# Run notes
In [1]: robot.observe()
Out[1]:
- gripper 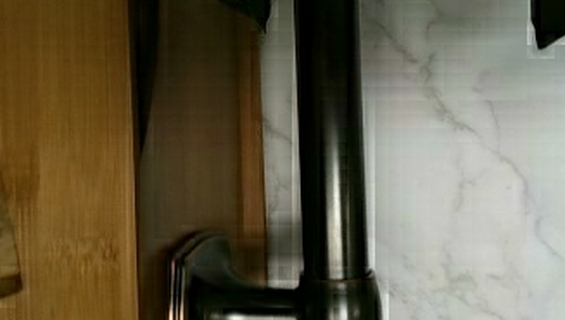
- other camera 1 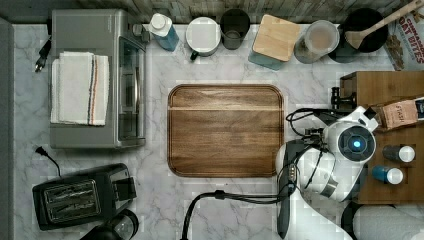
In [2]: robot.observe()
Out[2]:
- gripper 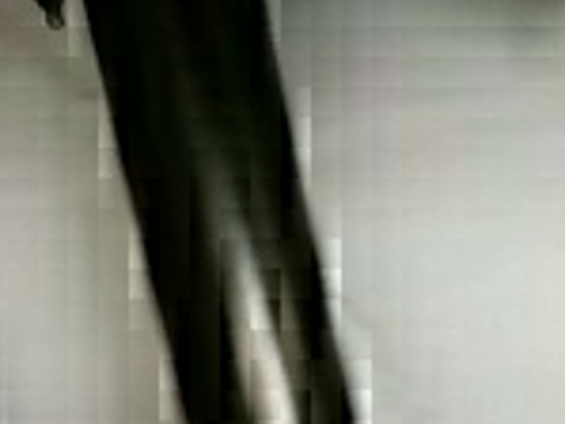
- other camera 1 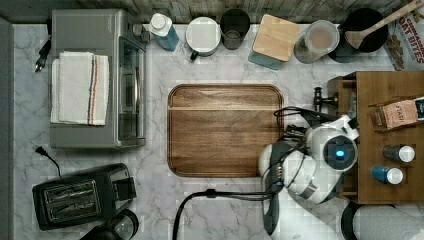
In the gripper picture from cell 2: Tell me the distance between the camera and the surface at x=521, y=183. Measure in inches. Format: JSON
{"estimate_in": 9}
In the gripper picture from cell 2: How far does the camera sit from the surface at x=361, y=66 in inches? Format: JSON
{"estimate_in": 9}
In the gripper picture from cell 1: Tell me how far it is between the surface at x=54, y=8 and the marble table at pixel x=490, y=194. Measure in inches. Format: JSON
{"estimate_in": 7}
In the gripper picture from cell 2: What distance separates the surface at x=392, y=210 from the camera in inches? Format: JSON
{"estimate_in": 9}
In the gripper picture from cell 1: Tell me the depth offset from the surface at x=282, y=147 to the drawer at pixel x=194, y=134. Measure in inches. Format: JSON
{"estimate_in": -3}
